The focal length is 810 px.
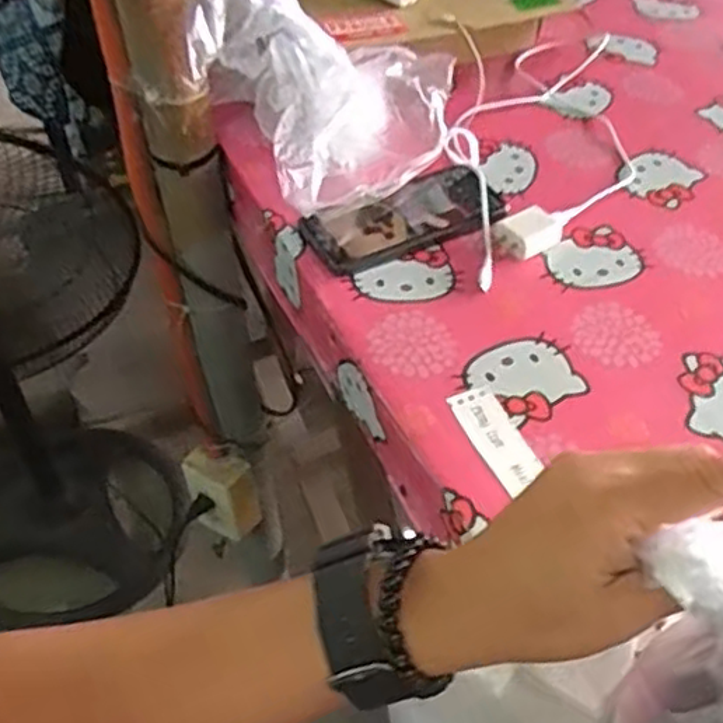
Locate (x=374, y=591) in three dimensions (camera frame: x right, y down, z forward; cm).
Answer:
(0.5, 8.3, 28.9)

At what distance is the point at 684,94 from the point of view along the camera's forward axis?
2.775ft

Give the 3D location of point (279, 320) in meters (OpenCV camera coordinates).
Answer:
(-0.135, -0.067, 1.405)

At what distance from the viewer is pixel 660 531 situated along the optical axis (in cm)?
25.0

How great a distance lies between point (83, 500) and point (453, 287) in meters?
1.030

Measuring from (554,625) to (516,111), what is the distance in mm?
647

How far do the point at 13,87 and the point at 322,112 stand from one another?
75.8cm

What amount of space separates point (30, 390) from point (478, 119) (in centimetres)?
114.3

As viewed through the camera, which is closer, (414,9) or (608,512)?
(608,512)

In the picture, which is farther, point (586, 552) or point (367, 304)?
point (367, 304)

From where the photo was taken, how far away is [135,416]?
168.4cm

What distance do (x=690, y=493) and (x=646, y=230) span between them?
472 millimetres

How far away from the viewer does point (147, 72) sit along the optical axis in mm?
713

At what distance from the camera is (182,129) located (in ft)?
2.375

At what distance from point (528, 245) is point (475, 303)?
0.073 m

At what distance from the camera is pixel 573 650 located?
267 mm

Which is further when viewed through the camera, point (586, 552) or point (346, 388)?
point (346, 388)

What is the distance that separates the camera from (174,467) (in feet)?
5.175

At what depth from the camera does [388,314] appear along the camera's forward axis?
0.614 m

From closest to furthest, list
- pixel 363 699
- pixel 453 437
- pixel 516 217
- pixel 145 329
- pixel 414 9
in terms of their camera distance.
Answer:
pixel 363 699, pixel 453 437, pixel 516 217, pixel 414 9, pixel 145 329

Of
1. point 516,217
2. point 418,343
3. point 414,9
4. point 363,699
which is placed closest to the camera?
point 363,699

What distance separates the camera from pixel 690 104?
83.4 centimetres

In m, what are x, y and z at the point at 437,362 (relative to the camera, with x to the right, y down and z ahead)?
(0.055, 0.001, 0.579)
